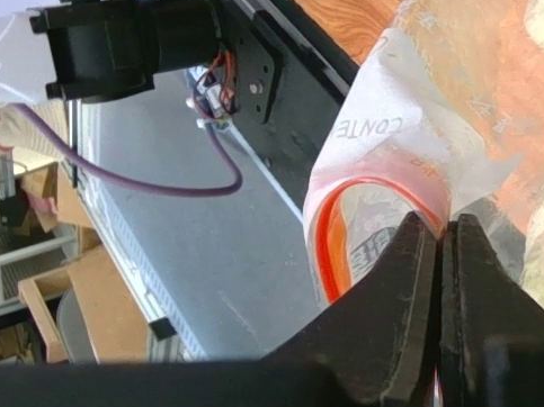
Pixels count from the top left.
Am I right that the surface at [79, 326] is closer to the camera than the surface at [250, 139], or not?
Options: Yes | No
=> No
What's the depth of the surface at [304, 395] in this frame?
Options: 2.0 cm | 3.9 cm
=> 3.9 cm
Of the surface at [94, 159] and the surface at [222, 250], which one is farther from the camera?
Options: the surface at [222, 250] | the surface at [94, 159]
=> the surface at [94, 159]
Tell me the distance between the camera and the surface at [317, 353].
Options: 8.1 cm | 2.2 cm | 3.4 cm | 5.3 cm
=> 8.1 cm
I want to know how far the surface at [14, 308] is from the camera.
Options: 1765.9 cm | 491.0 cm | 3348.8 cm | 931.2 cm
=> 491.0 cm
